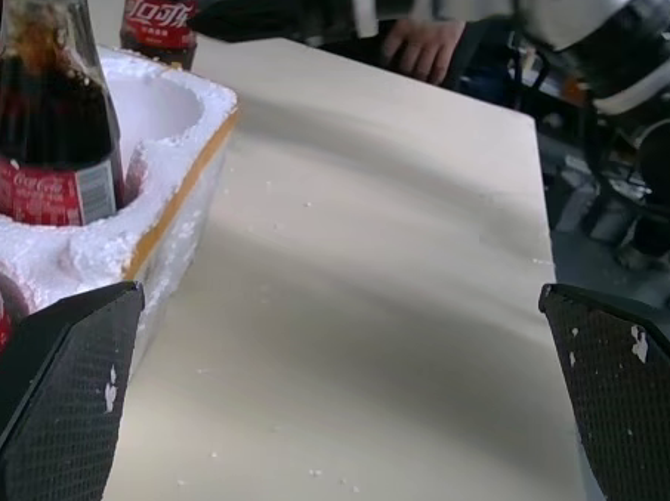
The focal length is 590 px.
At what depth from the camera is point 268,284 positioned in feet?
1.142

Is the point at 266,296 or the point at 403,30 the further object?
the point at 403,30

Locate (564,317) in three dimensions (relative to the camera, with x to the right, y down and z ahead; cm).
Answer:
(3.8, 1.1, 10.0)

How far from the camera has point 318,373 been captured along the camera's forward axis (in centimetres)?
30.5

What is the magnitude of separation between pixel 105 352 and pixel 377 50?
749mm

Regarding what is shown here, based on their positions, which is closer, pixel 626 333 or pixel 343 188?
pixel 626 333

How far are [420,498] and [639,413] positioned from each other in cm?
20.6

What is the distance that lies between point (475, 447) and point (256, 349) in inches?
4.77

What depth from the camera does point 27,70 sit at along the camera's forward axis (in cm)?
18.7

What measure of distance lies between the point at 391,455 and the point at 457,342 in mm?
99

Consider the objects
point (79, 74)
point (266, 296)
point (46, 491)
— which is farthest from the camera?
point (266, 296)

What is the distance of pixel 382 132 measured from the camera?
0.574 metres

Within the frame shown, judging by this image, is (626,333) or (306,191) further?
(306,191)

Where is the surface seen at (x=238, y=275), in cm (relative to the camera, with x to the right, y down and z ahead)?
(-5.8, 1.5, 34.7)

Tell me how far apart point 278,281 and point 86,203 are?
158mm

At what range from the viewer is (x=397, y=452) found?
0.918 feet

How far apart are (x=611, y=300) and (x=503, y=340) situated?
286 mm

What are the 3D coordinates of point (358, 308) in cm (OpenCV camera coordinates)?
(1.4, 3.5, 35.3)

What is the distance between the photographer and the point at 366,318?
34.8 cm

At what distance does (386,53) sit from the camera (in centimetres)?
75.4

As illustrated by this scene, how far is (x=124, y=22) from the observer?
1.330ft

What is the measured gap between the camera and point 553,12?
1.136 feet

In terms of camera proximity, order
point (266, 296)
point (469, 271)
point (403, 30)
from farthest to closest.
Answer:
1. point (403, 30)
2. point (469, 271)
3. point (266, 296)
